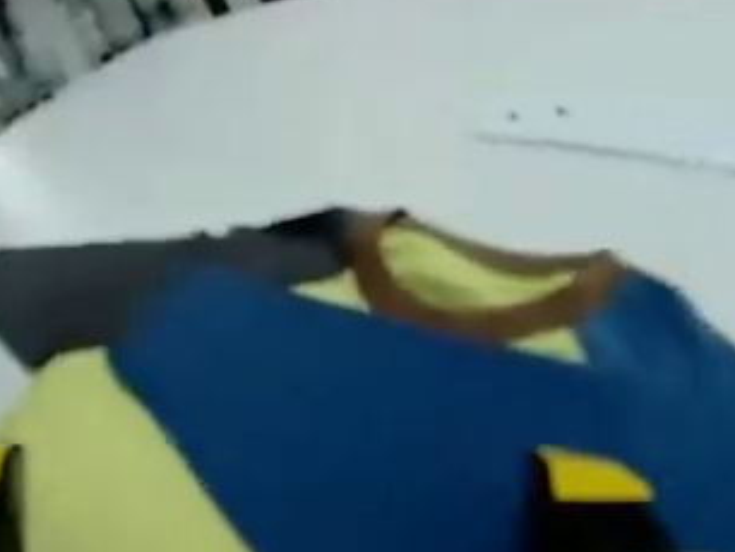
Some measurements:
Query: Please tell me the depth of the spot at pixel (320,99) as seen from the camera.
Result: 19.0 inches.
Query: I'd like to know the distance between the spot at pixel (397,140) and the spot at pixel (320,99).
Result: 6.2 inches.
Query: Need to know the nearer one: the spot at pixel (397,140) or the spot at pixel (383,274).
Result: The spot at pixel (383,274).
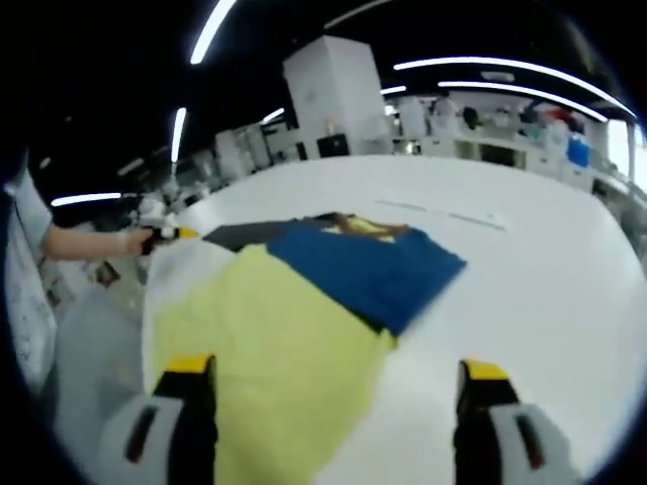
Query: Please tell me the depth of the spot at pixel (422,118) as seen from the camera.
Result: 70.9 inches.
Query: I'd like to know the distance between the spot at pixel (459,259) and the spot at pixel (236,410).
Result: 12.2 inches.
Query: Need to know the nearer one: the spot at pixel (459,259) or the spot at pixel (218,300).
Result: The spot at pixel (459,259).
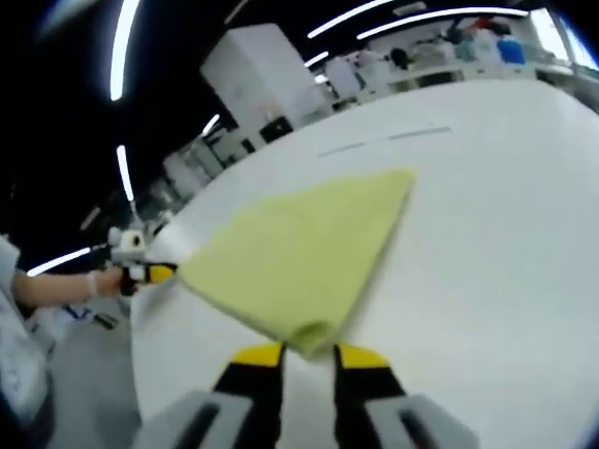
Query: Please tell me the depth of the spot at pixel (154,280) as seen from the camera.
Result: 13.5 inches.
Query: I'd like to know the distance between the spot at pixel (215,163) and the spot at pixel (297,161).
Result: 241.6 inches.
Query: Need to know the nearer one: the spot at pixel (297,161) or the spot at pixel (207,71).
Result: The spot at pixel (297,161).
